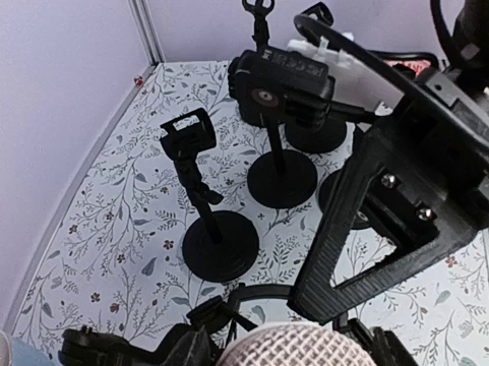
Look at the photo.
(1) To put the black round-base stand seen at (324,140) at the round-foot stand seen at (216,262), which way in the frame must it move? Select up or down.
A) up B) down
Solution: B)
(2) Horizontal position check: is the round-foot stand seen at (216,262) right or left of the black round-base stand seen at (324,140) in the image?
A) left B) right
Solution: A)
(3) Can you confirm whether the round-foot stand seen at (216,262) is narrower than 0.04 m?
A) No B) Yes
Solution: A)
